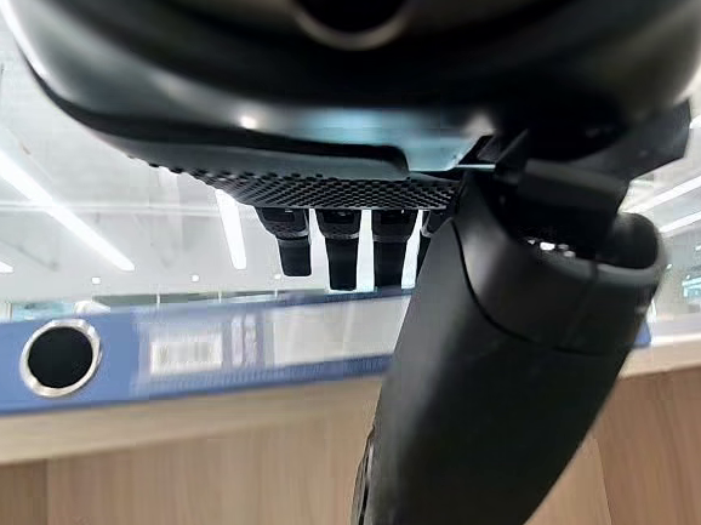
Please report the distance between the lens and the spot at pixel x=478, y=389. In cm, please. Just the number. 6.1
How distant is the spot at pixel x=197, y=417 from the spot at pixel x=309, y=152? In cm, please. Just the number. 11.5
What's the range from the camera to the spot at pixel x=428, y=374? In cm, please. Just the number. 6.6
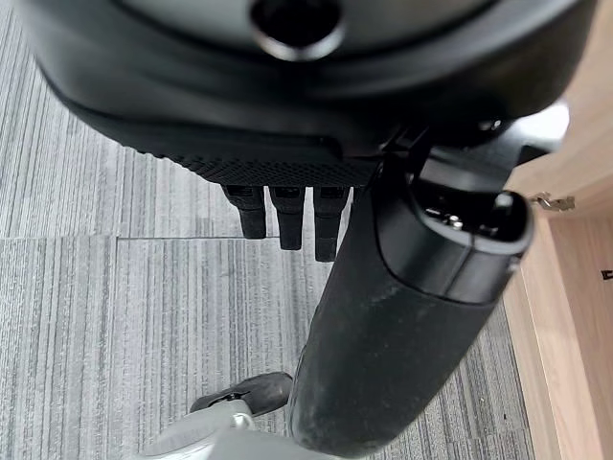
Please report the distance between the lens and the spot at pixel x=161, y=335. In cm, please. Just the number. 53.8
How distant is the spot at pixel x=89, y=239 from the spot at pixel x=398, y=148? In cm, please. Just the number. 67.6
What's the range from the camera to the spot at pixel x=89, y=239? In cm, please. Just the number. 55.7
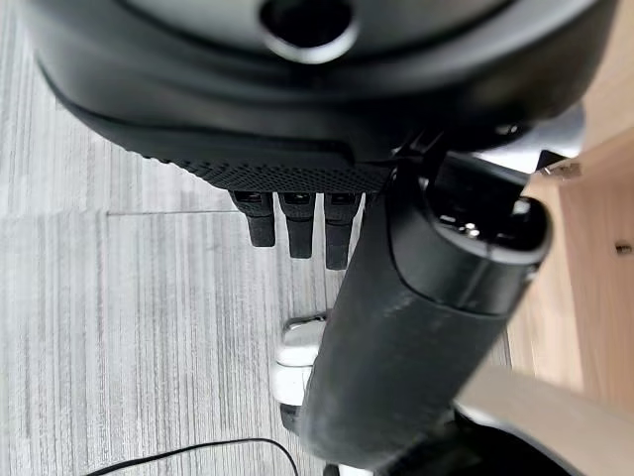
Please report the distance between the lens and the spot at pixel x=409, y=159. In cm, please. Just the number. 6.1
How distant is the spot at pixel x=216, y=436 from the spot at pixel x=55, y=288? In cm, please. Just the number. 42.1
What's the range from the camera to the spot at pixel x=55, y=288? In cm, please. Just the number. 57.8
